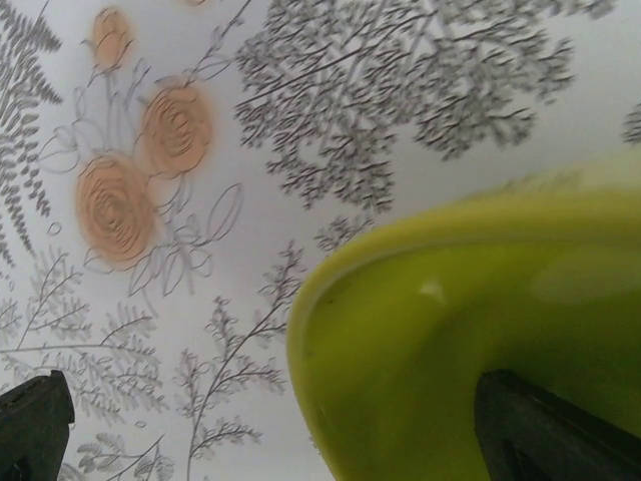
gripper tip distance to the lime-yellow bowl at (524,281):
5.9 cm
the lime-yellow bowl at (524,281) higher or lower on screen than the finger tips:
higher
